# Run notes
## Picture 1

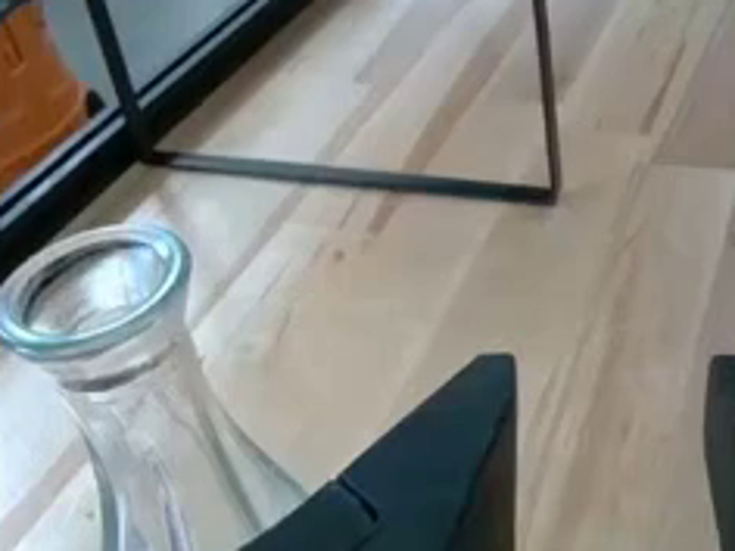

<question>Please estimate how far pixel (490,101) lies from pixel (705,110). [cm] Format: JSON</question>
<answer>{"result_cm": 10.3}</answer>
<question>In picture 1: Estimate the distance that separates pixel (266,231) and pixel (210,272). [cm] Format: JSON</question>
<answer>{"result_cm": 3.0}</answer>
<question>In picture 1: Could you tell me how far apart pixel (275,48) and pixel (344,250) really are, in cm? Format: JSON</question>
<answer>{"result_cm": 20.6}</answer>
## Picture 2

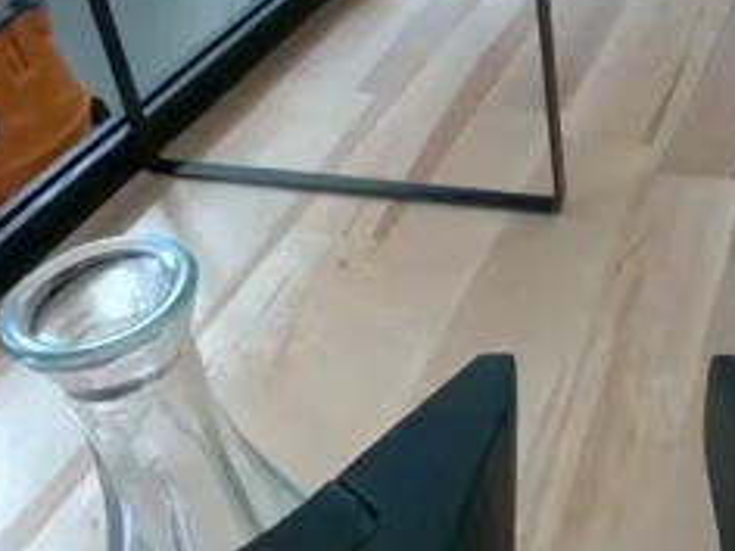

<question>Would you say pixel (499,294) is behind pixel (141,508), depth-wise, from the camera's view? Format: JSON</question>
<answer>{"result": true}</answer>
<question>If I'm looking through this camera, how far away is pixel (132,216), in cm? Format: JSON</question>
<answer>{"result_cm": 46.3}</answer>
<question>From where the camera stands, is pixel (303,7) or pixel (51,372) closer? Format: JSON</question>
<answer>{"result": "pixel (51,372)"}</answer>
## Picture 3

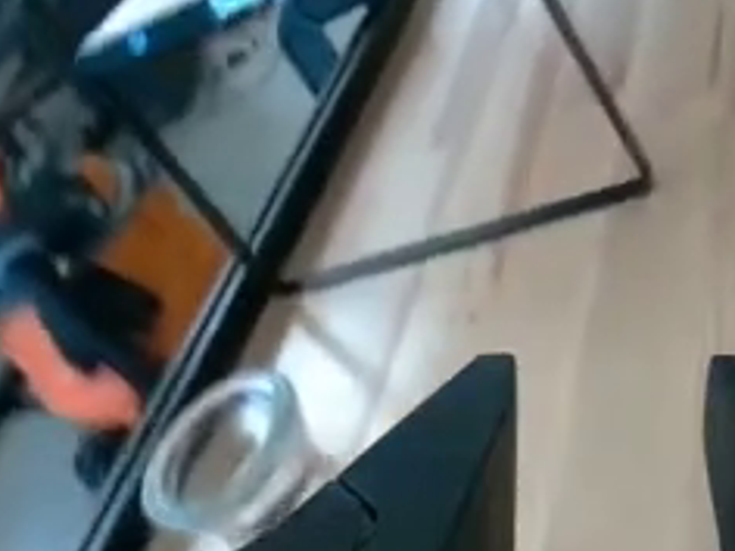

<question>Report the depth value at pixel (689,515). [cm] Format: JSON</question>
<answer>{"result_cm": 28.0}</answer>
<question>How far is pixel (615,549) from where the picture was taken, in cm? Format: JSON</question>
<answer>{"result_cm": 28.8}</answer>
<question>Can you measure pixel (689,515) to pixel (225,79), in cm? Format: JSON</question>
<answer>{"result_cm": 364.2}</answer>
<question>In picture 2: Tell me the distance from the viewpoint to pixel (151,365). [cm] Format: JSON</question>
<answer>{"result_cm": 18.8}</answer>
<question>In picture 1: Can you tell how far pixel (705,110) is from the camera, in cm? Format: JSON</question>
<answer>{"result_cm": 43.9}</answer>
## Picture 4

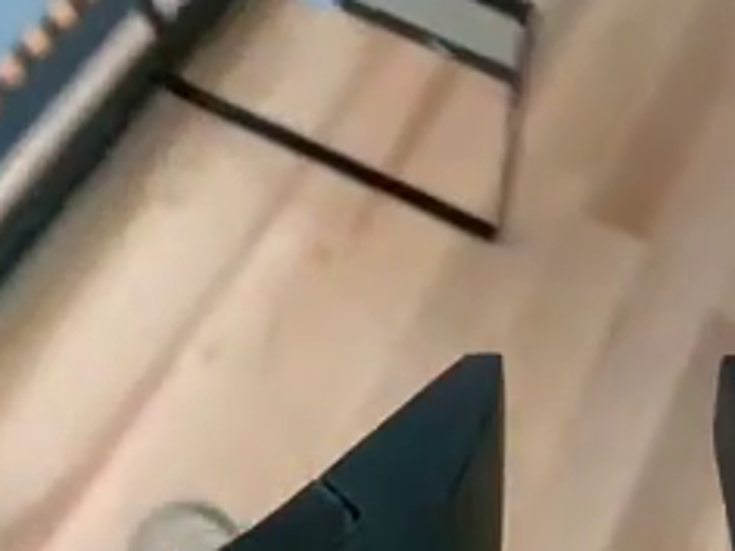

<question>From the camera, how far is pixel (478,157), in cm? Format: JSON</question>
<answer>{"result_cm": 55.4}</answer>
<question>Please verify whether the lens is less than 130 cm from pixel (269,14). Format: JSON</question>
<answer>{"result": true}</answer>
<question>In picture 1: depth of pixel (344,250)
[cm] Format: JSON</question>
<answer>{"result_cm": 40.8}</answer>
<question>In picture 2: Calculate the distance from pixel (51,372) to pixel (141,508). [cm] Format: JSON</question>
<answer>{"result_cm": 3.6}</answer>
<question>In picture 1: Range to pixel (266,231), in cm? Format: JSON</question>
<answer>{"result_cm": 42.9}</answer>
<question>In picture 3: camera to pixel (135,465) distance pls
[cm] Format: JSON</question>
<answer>{"result_cm": 44.5}</answer>
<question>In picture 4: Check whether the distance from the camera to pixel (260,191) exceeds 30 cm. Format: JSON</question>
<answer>{"result": true}</answer>
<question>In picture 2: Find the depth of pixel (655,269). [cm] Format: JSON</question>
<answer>{"result_cm": 36.6}</answer>
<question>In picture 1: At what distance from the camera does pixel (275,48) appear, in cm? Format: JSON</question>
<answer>{"result_cm": 57.3}</answer>
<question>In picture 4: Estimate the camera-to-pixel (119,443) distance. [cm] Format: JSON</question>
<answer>{"result_cm": 50.0}</answer>
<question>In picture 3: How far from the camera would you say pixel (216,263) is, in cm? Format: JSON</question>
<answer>{"result_cm": 212.7}</answer>
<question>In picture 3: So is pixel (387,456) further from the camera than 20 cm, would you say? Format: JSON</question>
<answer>{"result": false}</answer>
